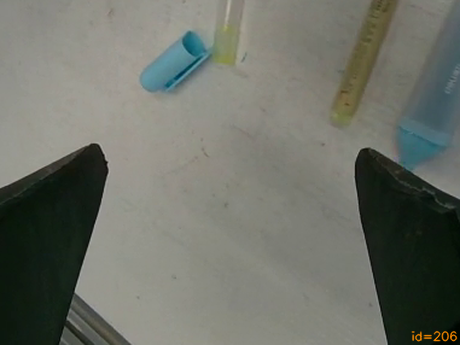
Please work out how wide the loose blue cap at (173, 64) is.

Approximately 18 millimetres.

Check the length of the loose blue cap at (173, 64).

My estimate is 43 millimetres.

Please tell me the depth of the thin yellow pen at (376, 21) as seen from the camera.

221 millimetres or so.

